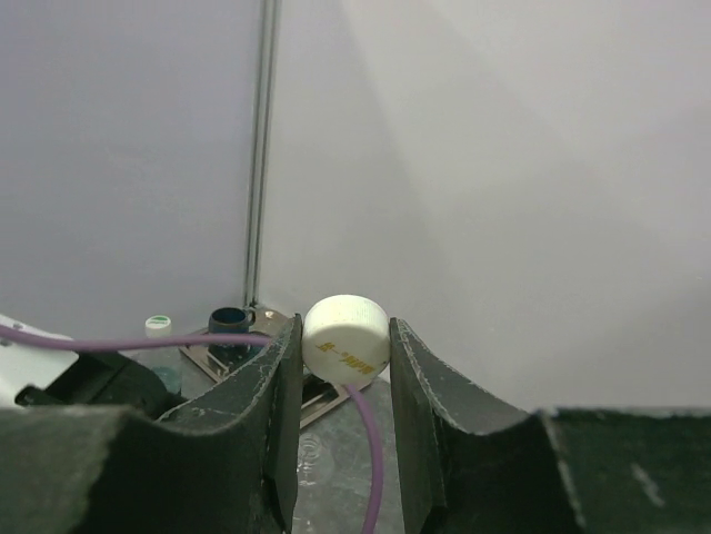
Not the pixel distance, the real one: how far is the white bottle cap seen at (x=344, y=336) from the surface at (x=212, y=75)? Report lengths in centimeters. Leave out the unit.
86.6

Is the white bottle cap seen at (x=344, y=336) nearer to the camera than the surface at (x=661, y=226), or the other way round?
white bottle cap seen at (x=344, y=336)

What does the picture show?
Two dark gripper fingers hold a round white object with yellow markings, with a purple cable and a few items near a corner behind it.

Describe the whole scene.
A dark gripper holds a white, rounded object with yellow markings in front of plain pale walls that meet at a metal corner strip. A purple cable runs across from the left and hangs down below the held object. Behind it, on a grey surface, are a clear bottle with a white cap, a dark cylindrical item and a metal plate, with a white and black object at the left.

